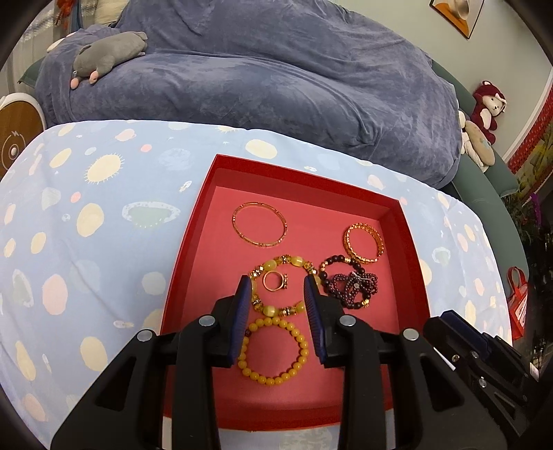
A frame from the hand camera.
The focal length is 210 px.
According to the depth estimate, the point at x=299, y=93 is 66 cm from the camera.
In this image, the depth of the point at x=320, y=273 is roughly 21 cm.
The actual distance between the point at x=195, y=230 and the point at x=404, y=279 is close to 24 cm.
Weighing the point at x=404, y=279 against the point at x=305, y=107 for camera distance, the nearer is the point at x=404, y=279.
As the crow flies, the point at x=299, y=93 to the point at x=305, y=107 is 6 cm.
